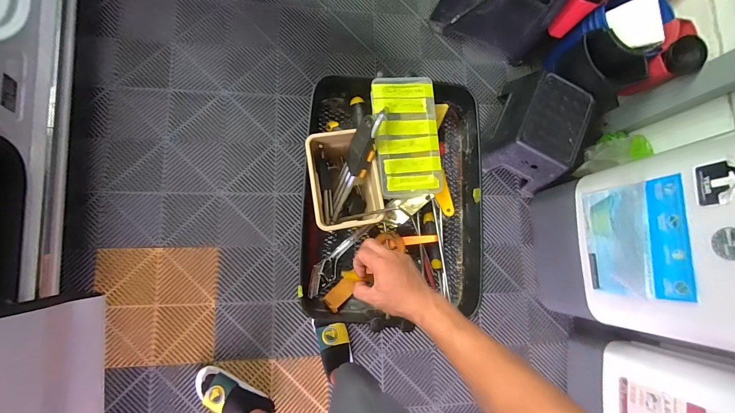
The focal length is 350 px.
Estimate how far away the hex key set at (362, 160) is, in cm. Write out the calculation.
Edges: (374, 113), (335, 221)
True size: about 19.6 cm
Size in pixels = sqrt((374 - 335)^2 + (221 - 113)^2) = 115 px
Depth = focal length * true size / size in pixels = 350 * 19.6 / 115 = 59.7 cm
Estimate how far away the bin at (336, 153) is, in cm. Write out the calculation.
Edges: (336, 130), (352, 227)
True size: about 17.4 cm
Size in pixels = sqrt((352 - 336)^2 + (227 - 130)^2) = 98 px
Depth = focal length * true size / size in pixels = 350 * 17.4 / 98 = 62.1 cm
